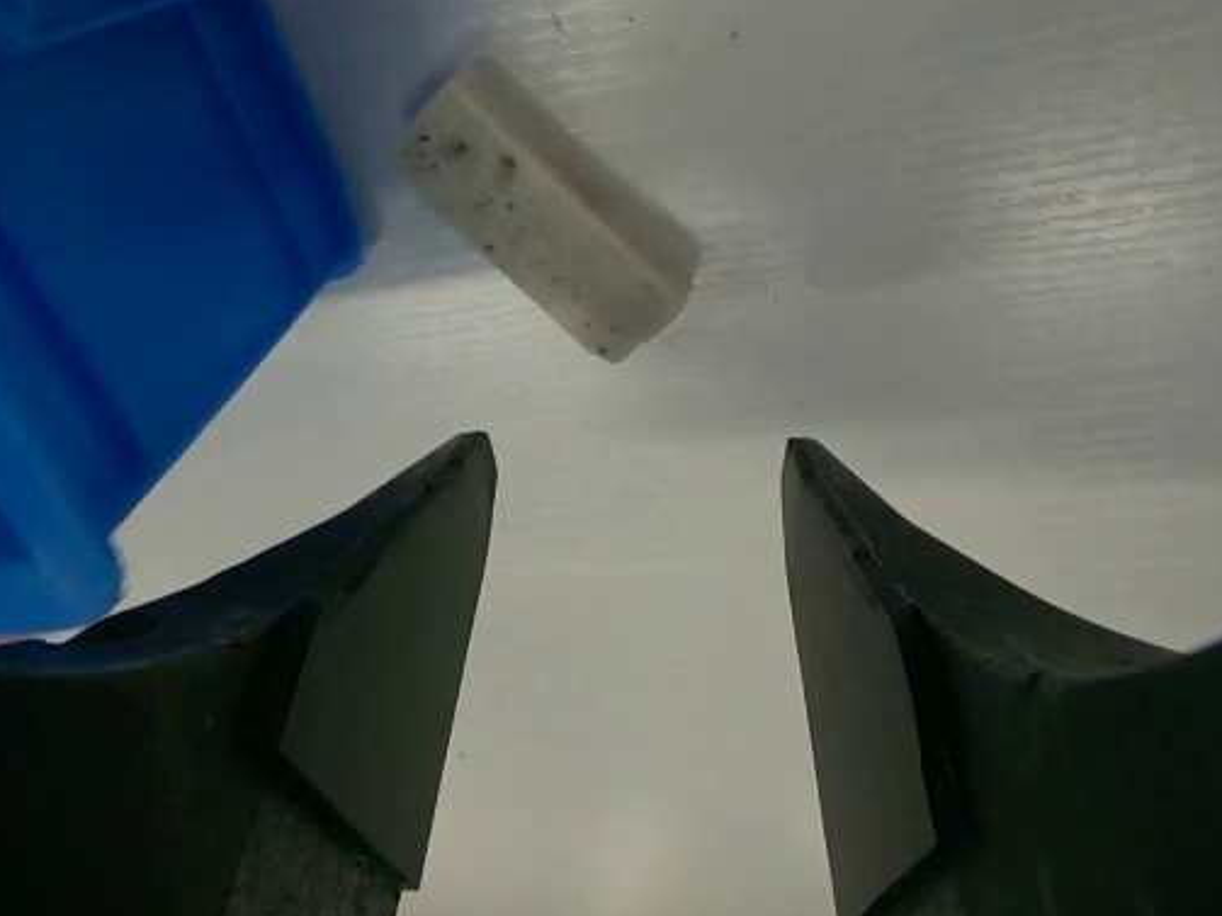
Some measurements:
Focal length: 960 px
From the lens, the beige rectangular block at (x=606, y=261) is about 16.1 centimetres away.
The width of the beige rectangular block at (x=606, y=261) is 2.5 centimetres.
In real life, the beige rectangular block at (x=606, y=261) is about 5.3 centimetres long.
